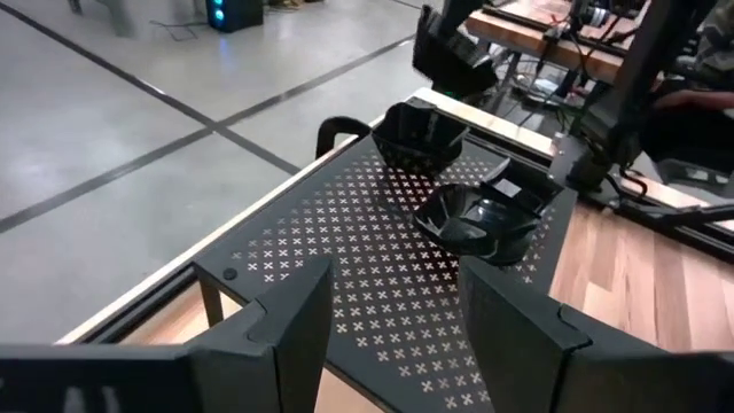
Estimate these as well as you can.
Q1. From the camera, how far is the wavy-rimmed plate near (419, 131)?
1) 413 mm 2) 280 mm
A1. 1)

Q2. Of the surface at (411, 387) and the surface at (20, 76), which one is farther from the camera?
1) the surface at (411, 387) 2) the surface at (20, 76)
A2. 2)

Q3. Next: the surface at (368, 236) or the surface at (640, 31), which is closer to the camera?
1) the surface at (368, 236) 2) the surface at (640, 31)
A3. 1)

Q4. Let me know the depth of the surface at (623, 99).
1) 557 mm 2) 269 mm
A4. 1)

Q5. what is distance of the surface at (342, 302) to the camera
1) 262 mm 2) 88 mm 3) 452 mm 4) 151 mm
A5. 1)

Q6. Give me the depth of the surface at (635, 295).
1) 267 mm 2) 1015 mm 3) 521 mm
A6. 3)

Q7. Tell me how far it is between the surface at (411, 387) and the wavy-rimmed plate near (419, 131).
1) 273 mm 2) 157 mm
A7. 1)

